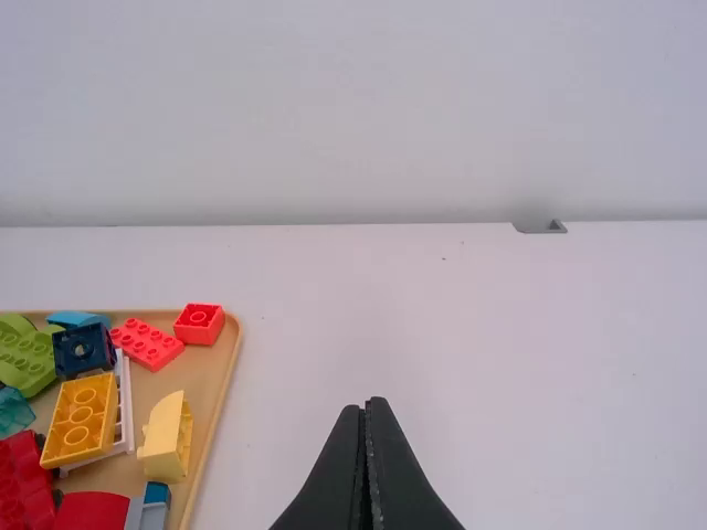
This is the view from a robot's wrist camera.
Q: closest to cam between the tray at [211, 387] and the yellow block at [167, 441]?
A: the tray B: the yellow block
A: B
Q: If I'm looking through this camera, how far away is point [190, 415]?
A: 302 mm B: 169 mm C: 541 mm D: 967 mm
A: A
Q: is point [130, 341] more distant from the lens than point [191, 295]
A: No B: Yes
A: A
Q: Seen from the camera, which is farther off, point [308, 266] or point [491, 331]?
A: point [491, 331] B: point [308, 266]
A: B
